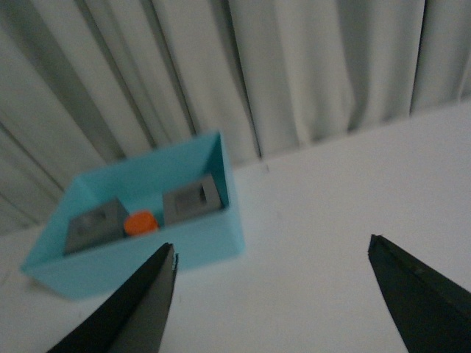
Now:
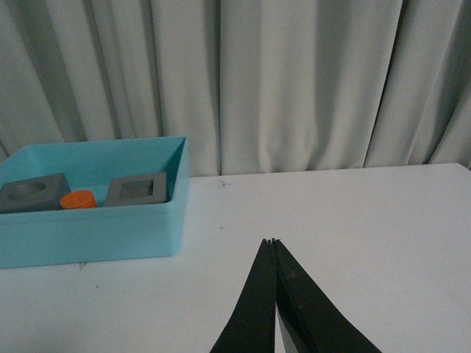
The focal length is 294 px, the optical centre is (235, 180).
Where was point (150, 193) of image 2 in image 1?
[203, 201]
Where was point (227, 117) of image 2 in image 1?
[257, 101]
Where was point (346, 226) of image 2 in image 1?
[408, 186]
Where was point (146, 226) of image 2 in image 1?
[210, 236]
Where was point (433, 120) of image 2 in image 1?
out of view
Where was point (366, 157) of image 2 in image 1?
[412, 102]
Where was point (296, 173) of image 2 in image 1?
[339, 138]
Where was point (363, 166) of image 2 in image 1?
[411, 111]
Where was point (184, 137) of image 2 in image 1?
[218, 133]
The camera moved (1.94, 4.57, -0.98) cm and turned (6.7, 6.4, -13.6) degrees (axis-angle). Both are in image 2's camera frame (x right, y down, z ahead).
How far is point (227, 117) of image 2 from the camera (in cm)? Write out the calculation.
Match in image 1: (257, 101)
Lens distortion: small
With the camera's turn undone = (257, 101) rotated by (-6.7, -6.4, 13.6) degrees = (238, 140)
Shift in y = 140 - 117 = 23 px
Pixels from centre = 140 - 180 = -40 px
Depth = (focal length × move down - pixels from centre × move ahead) / shift = (294 × 4.57 - (-40) × (-0.98)) / 23 = (1343.58 - 39.2) / 23 = 1304.38 / 23 = 56.7 cm
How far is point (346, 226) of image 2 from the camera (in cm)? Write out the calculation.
Match in image 1: (408, 186)
Lens distortion: small
With the camera's turn undone = (408, 186) rotated by (-6.7, -6.4, 13.6) degrees = (359, 254)
Shift in y = 254 - 226 = 28 px
Pixels from centre = 254 - 180 = 74 px
Depth = (focal length × move down - pixels from centre × move ahead) / shift = (294 × 4.57 - 74 × (-0.98)) / 28 = (1343.58 - (-72.52)) / 28 = 1416.1 / 28 = 50.6 cm
